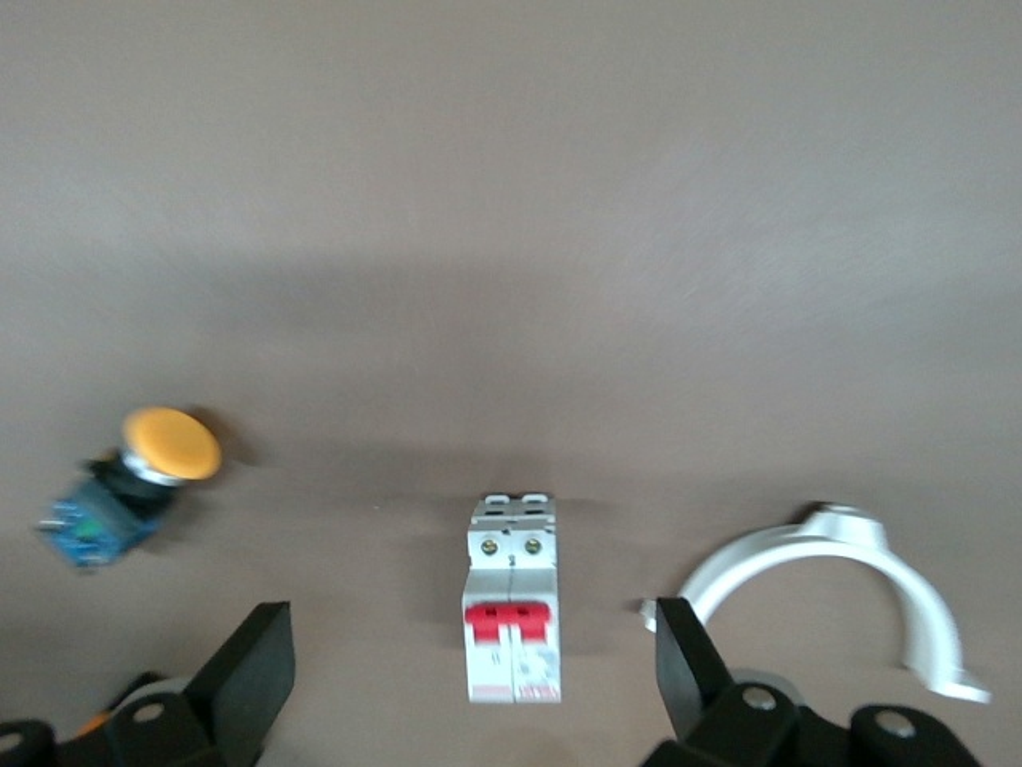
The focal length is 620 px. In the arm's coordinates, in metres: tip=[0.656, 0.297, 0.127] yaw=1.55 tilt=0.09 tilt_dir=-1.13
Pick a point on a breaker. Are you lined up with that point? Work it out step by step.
Breaker: at (508, 600)
Where the gripper would land: (511, 470)
Gap right in the image ≈ 0.004 m
Gap up in the image ≈ -0.032 m
Image right, in the arm's axes = (cos(yaw), sin(yaw)) = (cos(1.55), sin(1.55)) = (0.021, 1.000)
Image up, in the arm's axes = (-sin(yaw), cos(yaw)) = (-1.000, 0.021)
Move = gap right · image right + gap up · image up = 0.004 · (0.021, 1.000) + (-0.032) · (-1.000, 0.021) = (0.032, 0.003) m
Goal = tip + move = (0.656, 0.297) + (0.032, 0.003) = (0.688, 0.300) m
Length of the move = √(0.032² + 0.003²) = 0.032 m
Lined up (within 0.02 m)? 0.032 ≥ 0.02, so no
